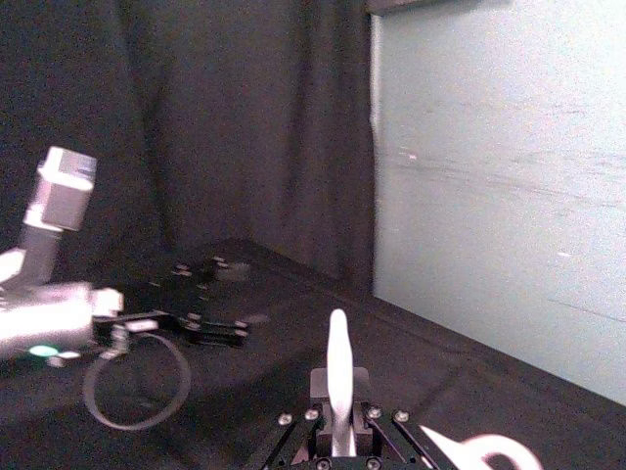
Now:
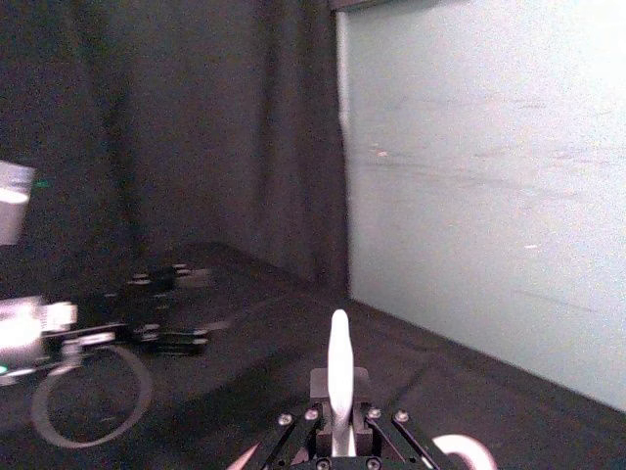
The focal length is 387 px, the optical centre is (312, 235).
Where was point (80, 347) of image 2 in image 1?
[127, 333]
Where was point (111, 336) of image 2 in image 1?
[154, 324]
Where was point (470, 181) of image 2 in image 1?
[503, 186]
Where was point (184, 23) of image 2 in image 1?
[223, 22]
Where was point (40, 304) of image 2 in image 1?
[92, 289]
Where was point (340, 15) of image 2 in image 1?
[375, 18]
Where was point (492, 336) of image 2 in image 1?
[519, 343]
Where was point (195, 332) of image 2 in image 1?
[235, 324]
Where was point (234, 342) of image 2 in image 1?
[266, 336]
